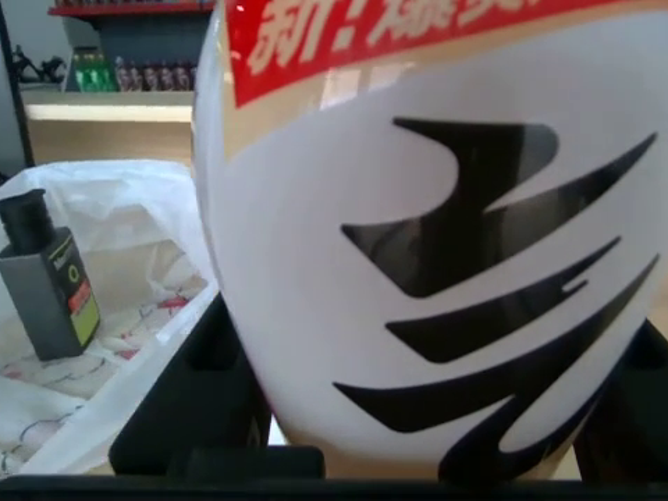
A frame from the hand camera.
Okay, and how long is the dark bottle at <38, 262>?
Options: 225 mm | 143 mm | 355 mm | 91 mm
143 mm
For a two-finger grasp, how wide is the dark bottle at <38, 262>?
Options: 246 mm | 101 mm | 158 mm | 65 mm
65 mm
